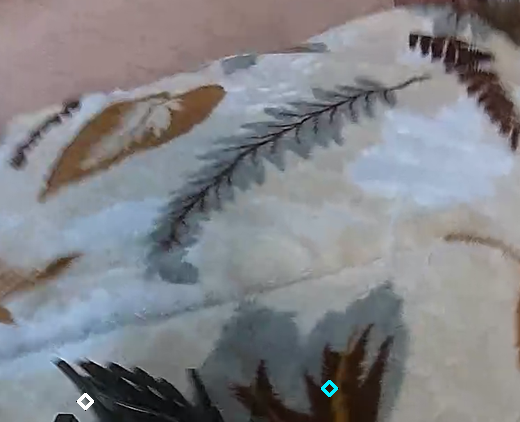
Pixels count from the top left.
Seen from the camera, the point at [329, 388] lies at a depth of 0.147 metres.
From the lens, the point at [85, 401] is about 0.152 metres away.
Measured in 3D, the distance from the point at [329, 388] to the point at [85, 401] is 0.099 metres.
